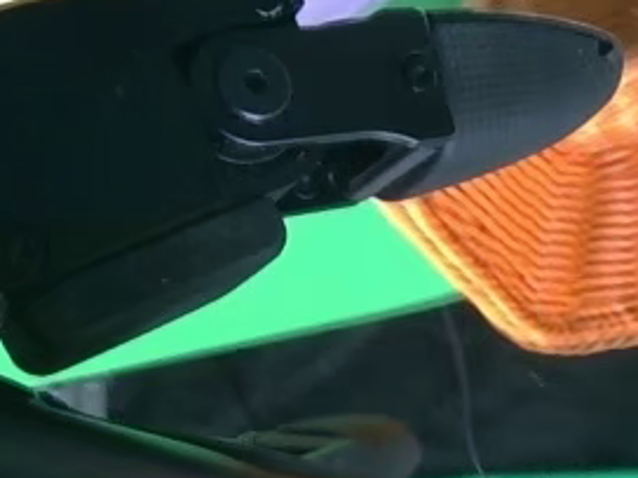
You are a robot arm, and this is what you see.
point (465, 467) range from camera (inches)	31
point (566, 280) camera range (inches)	15
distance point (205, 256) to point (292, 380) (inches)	31
